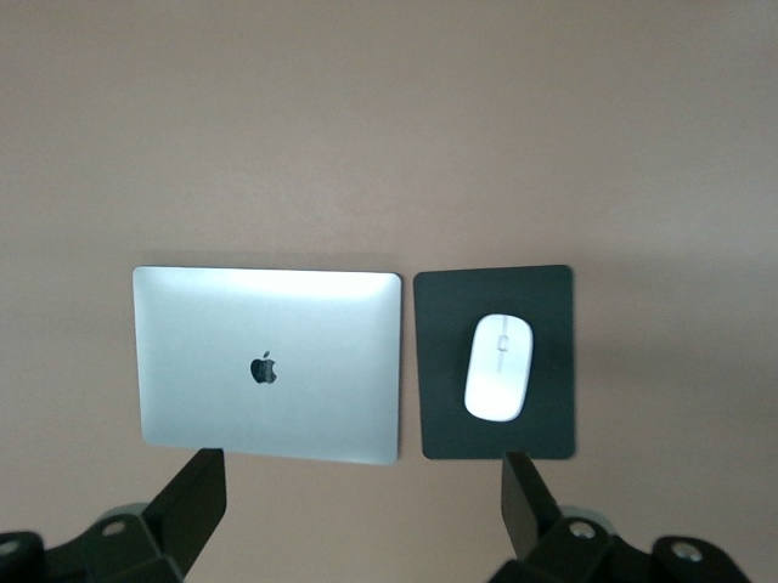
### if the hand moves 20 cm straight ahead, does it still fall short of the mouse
yes

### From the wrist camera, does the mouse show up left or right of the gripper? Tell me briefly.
Right, that's it.

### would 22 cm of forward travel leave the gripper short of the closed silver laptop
yes

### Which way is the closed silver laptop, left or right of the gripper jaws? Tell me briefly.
Hmm, left.

